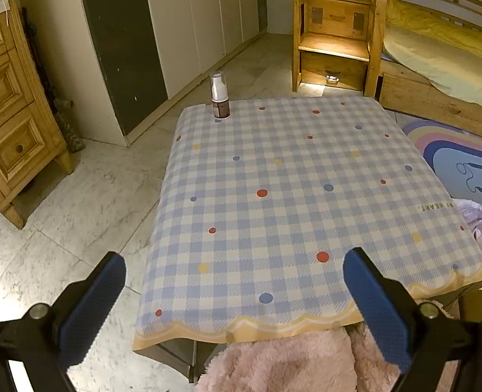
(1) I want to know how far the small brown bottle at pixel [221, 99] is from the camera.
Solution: The small brown bottle at pixel [221, 99] sits about 20.0 in away.
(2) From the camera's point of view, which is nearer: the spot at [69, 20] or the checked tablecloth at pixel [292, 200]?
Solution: Looks like the checked tablecloth at pixel [292, 200].
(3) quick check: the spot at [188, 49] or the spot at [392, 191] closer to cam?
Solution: The spot at [392, 191] sits closer.
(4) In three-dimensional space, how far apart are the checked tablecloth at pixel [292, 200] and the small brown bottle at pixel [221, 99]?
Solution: My estimate is 10.3 in.
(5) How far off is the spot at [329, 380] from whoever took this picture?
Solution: It's about 8.4 in away.
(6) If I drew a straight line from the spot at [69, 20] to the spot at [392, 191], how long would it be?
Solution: Straight line: 48.7 in.
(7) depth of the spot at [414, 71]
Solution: It's about 43.5 in away.
